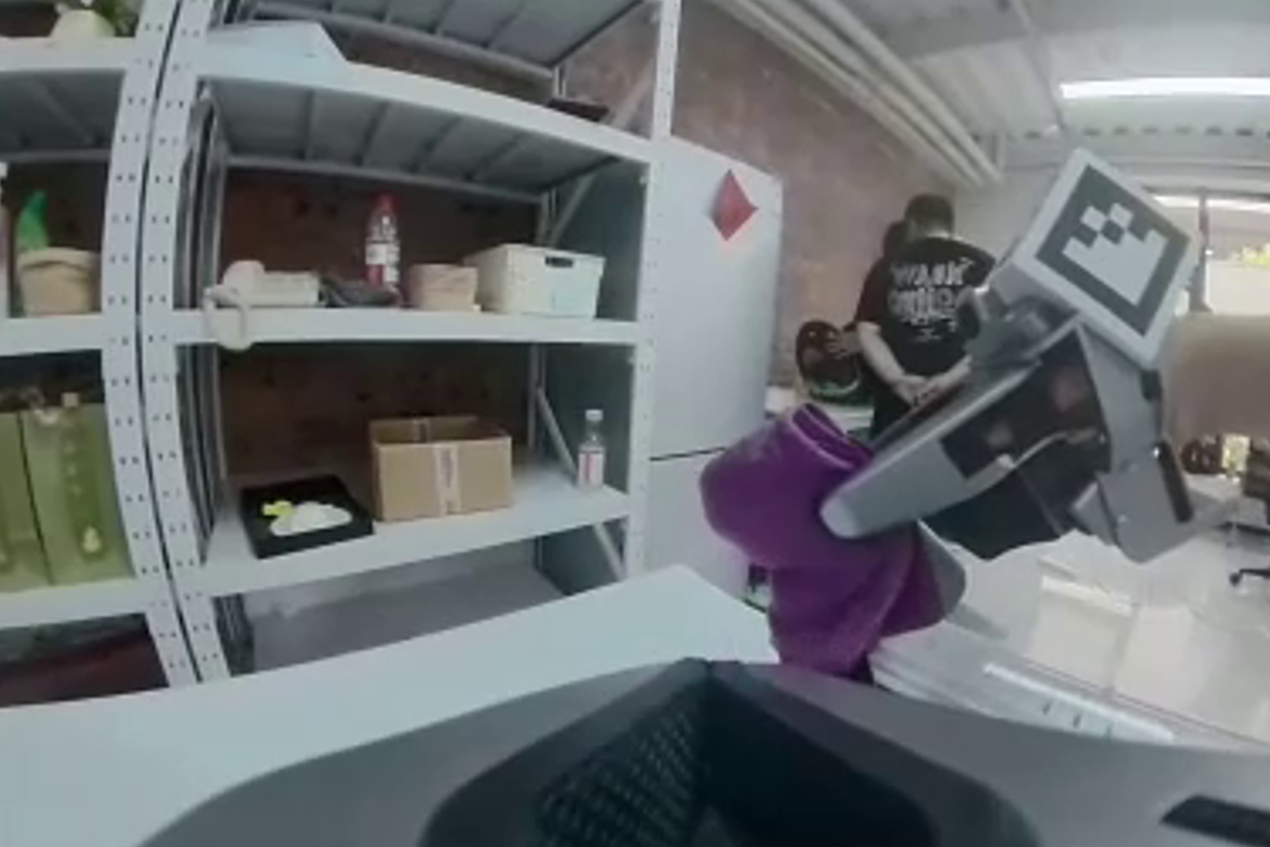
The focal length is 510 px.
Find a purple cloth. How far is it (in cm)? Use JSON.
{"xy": [844, 597], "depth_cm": 22.1}
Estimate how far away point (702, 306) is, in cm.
141.0
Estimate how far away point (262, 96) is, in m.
0.66
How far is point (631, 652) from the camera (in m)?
0.37
